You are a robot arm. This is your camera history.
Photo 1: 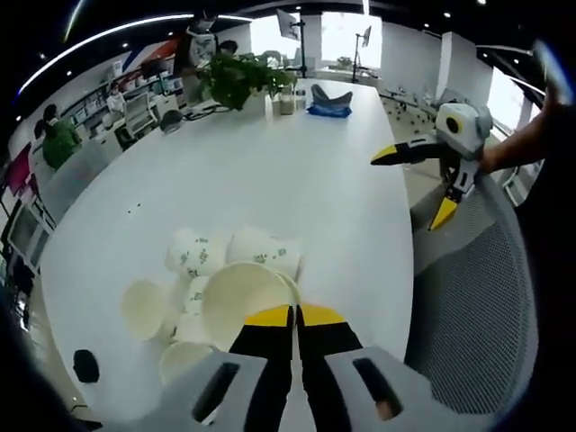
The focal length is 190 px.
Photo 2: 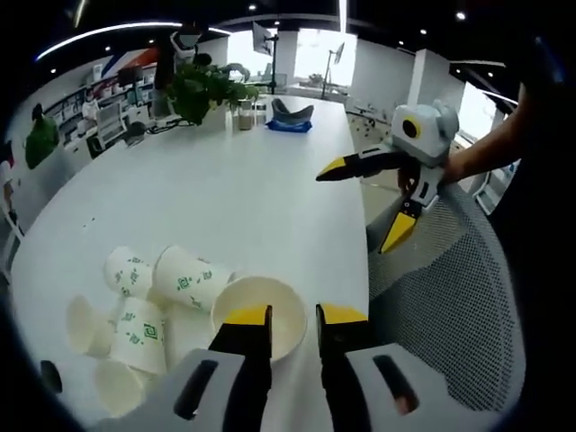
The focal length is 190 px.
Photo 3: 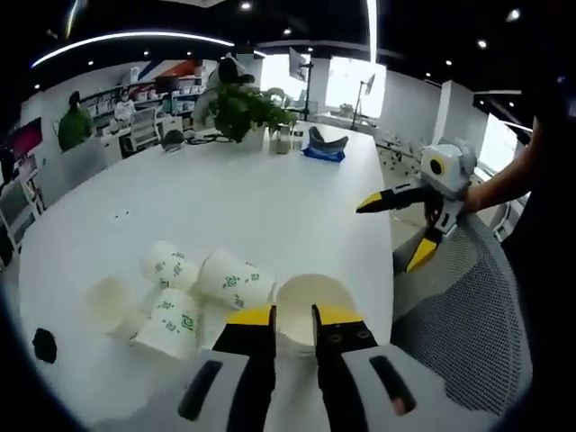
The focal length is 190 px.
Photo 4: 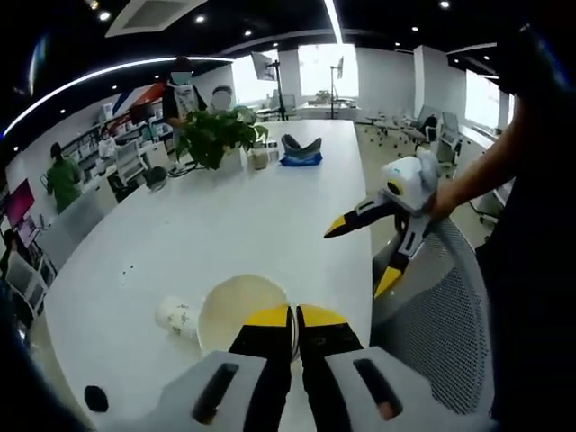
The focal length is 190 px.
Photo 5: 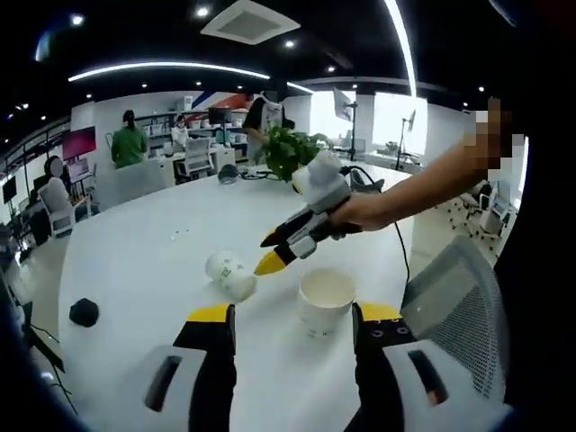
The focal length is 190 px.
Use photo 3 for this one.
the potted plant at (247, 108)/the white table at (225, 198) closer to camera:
the white table
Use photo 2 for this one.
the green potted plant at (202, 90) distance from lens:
49.8 centimeters
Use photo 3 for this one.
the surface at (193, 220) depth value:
36.8 centimeters
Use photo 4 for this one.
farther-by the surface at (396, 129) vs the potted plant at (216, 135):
246.6 centimeters
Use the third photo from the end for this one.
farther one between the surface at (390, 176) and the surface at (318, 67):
the surface at (318, 67)
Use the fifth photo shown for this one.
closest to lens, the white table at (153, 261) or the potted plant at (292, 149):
the white table
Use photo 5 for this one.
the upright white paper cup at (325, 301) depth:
24.0 centimeters
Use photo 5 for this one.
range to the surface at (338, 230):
28.9 centimeters
